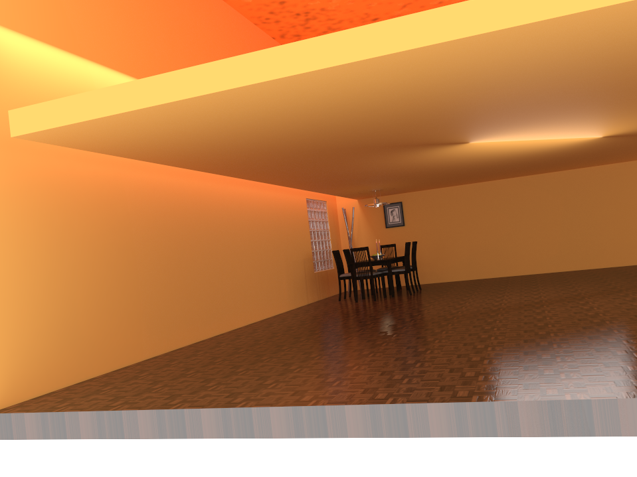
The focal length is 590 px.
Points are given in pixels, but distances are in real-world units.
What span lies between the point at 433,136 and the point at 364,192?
4.66 m

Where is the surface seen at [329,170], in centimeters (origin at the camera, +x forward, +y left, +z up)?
(674, -13, 78)

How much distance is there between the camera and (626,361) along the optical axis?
127 inches

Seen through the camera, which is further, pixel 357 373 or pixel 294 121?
pixel 294 121

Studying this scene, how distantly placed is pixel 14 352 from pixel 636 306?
4993mm

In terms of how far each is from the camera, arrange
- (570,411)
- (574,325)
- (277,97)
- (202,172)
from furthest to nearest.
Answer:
(202,172) → (574,325) → (277,97) → (570,411)

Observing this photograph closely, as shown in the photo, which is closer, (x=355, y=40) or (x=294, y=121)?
(x=355, y=40)

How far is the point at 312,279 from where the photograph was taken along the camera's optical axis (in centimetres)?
963

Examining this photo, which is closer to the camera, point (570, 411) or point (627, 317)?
point (570, 411)

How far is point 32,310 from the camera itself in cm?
420

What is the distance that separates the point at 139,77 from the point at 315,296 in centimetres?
493

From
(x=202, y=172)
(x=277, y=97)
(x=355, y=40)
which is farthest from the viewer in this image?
(x=202, y=172)

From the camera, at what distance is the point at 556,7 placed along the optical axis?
2.63 metres

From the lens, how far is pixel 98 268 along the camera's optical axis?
4900 millimetres

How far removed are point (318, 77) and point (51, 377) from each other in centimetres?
293

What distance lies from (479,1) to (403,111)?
4.78 feet

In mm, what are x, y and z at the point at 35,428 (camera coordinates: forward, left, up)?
(3654, 1750, -1175)

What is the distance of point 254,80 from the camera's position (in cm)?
313

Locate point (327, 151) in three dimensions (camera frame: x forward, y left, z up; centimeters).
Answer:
(548, -8, 81)

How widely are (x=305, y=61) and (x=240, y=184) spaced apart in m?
4.63

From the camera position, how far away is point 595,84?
13.1ft

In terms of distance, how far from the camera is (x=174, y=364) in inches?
192

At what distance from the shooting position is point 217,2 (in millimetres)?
7539
